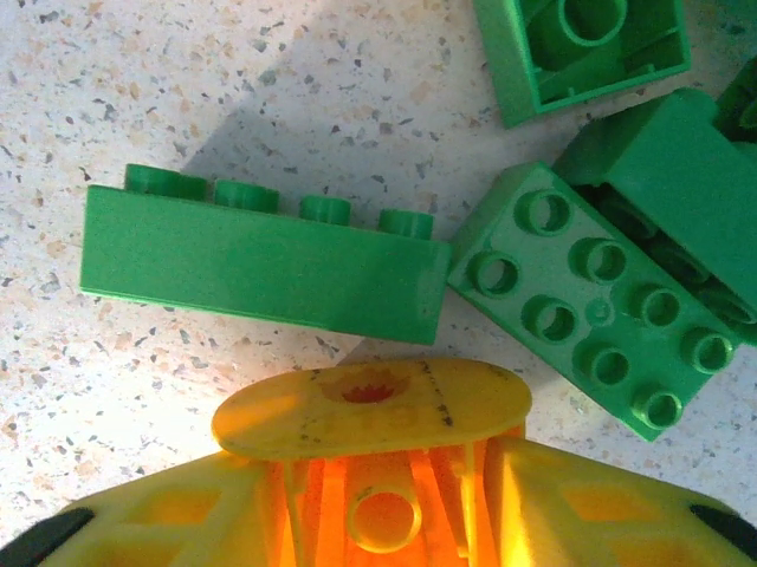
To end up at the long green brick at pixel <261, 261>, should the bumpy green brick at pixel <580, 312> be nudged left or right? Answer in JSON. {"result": "left"}
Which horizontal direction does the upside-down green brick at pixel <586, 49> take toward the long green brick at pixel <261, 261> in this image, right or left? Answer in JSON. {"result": "left"}
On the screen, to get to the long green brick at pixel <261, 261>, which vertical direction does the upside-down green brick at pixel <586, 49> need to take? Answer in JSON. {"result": "down"}
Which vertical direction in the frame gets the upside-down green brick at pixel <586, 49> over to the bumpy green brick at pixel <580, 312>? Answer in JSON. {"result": "down"}
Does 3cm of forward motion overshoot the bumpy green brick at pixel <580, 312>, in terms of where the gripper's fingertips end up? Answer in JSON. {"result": true}
